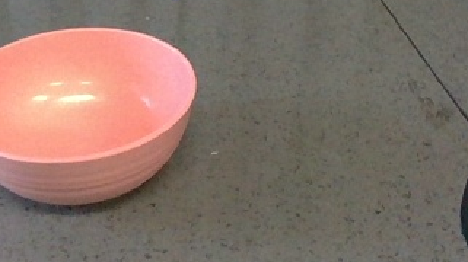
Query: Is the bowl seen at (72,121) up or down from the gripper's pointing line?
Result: down
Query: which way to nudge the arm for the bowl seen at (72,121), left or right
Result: left
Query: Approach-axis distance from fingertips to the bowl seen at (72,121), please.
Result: 23.1 centimetres
